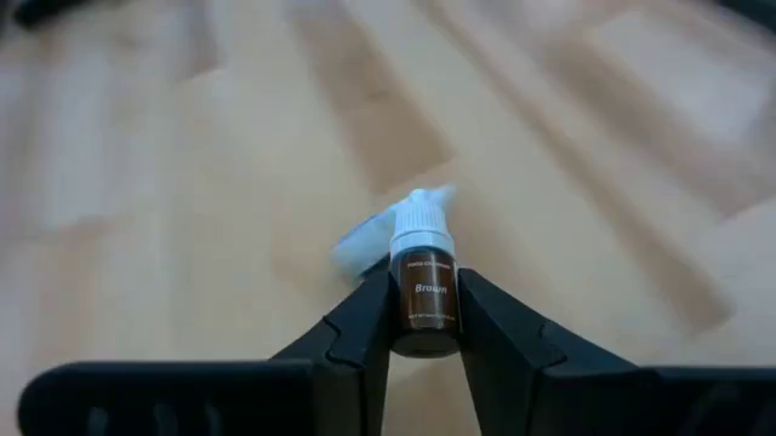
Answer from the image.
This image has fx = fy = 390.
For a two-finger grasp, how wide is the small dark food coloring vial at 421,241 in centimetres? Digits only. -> 1.6
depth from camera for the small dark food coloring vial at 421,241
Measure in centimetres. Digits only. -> 10.1
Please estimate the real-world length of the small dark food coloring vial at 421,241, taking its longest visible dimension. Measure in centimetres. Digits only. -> 4.7
